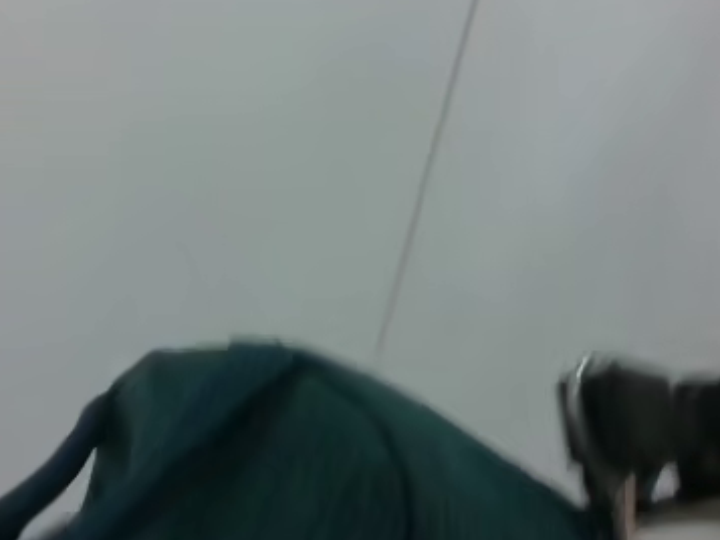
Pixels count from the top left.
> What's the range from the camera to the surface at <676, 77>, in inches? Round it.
Around 36in.
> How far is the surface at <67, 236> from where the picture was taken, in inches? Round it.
About 20in.
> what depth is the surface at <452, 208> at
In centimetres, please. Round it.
Estimated at 73cm.
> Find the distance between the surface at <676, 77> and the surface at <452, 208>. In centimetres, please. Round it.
Looks like 28cm.
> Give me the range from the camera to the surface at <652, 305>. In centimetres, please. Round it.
It's 97cm away.
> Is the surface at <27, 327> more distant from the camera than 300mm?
Yep.
